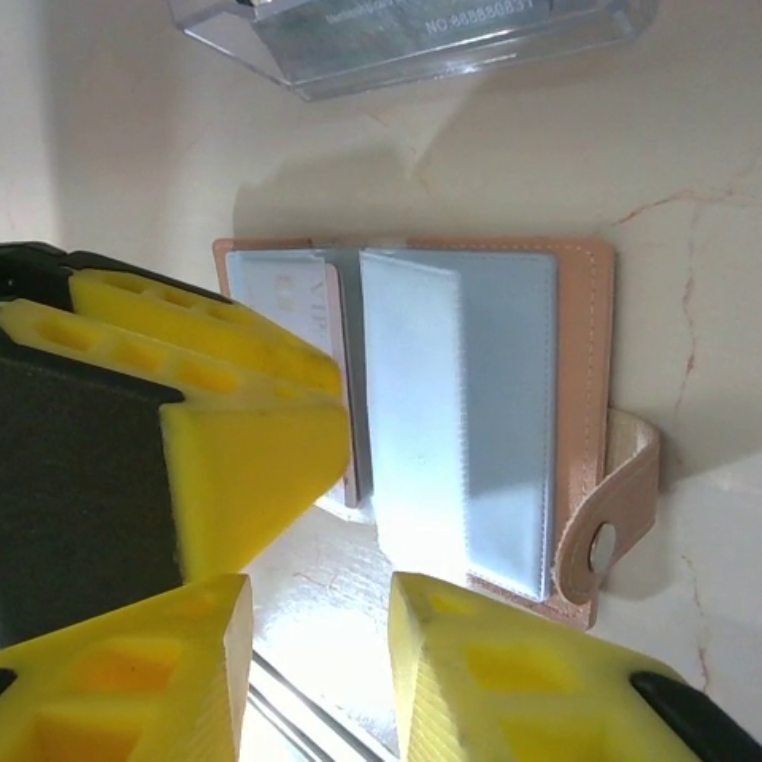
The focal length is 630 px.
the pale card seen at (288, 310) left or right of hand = left
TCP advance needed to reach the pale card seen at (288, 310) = 136 millimeters
